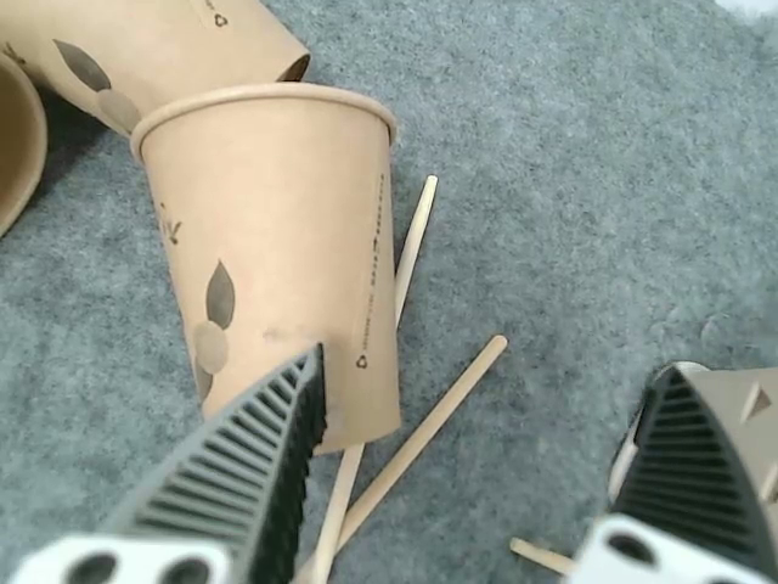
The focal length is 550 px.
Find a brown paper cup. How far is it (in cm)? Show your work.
Location: (269, 175)
Edges: (170, 270), (393, 265)
Apparent size = √((393 - 170)² + (270 - 265)²) = 223 px
Actual size ≈ 5.8 cm
Depth = focal length × actual size / apparent size = 550 × 5.8 / 223 = 14.3 cm
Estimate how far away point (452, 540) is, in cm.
18.8
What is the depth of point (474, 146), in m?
0.229
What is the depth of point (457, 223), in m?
0.218
